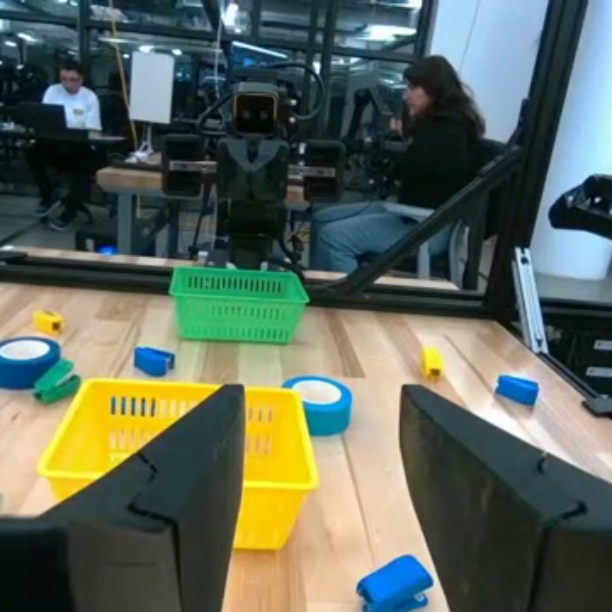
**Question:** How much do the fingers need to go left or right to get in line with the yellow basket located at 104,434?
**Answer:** Left 13.2 cm

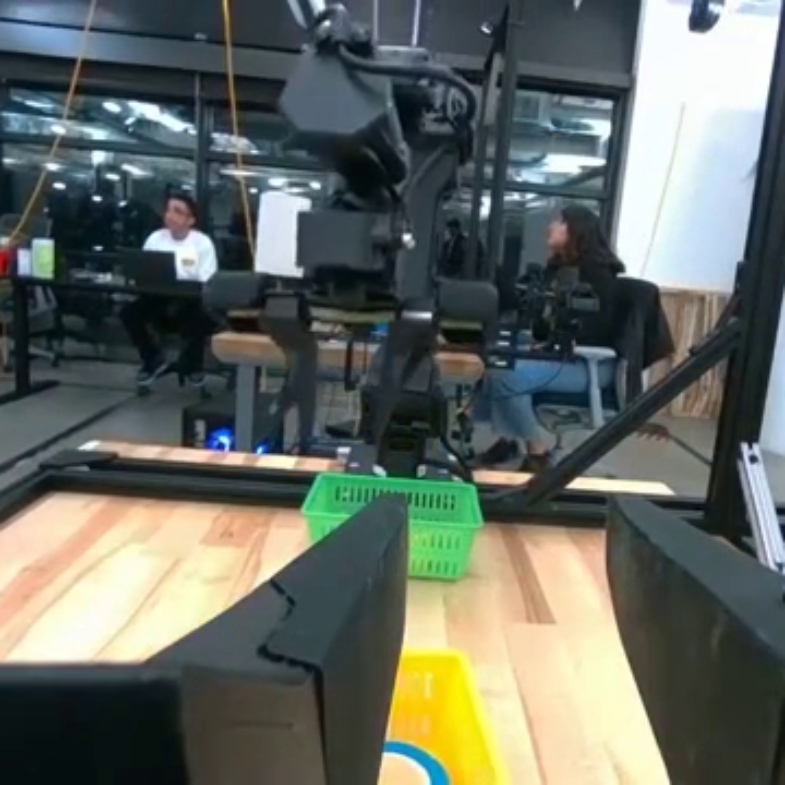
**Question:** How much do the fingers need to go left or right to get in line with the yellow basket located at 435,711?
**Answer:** Left 1.8 cm

